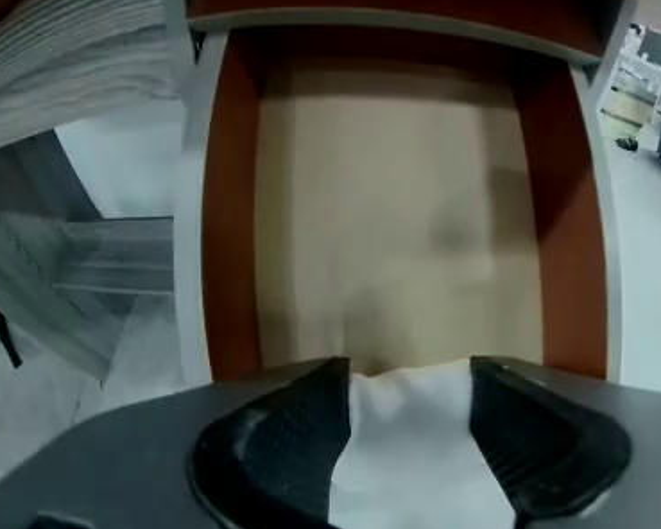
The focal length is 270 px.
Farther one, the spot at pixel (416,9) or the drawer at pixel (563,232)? the drawer at pixel (563,232)
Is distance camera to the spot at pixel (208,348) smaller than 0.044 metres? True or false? false
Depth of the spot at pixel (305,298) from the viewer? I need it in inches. ~5.7 inches
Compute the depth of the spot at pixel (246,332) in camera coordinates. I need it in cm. ~13.1 centimetres
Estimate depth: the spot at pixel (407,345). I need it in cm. ~14.2 centimetres
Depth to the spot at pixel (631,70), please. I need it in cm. ~91.2 centimetres
